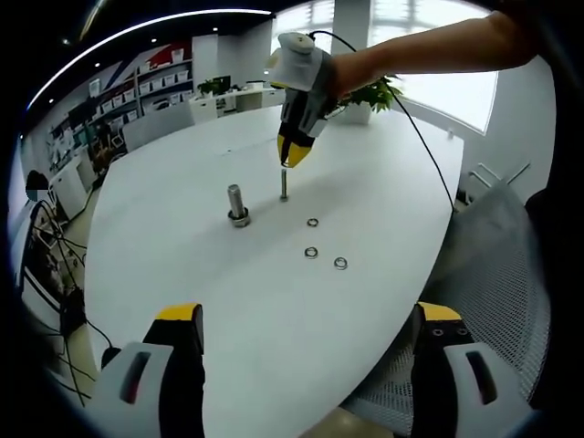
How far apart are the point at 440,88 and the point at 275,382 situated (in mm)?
2924

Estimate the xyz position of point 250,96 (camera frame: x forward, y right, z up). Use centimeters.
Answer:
(270.9, -89.0, 217.9)

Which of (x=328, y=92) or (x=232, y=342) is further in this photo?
(x=328, y=92)

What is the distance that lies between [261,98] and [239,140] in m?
2.644

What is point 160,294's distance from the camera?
0.640 ft

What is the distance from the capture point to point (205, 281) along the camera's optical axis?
0.221 m

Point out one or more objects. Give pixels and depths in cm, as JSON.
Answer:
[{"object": "large upright bolt", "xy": [238, 203], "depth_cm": 27.4}, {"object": "thin small upright bolt", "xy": [284, 187], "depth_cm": 33.2}]

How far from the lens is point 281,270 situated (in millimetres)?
243

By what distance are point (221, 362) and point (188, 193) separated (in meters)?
0.341

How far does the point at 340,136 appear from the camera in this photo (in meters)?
0.667

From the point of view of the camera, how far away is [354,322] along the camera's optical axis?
19.3 cm

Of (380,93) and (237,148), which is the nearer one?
(237,148)

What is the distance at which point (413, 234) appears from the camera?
299 mm

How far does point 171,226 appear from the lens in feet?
0.946

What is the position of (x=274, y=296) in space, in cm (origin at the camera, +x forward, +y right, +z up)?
(21.6, -3.3, -8.6)

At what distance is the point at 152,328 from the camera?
6.5 centimetres

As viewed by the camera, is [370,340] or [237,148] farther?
[237,148]

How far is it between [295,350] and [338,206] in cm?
25.1
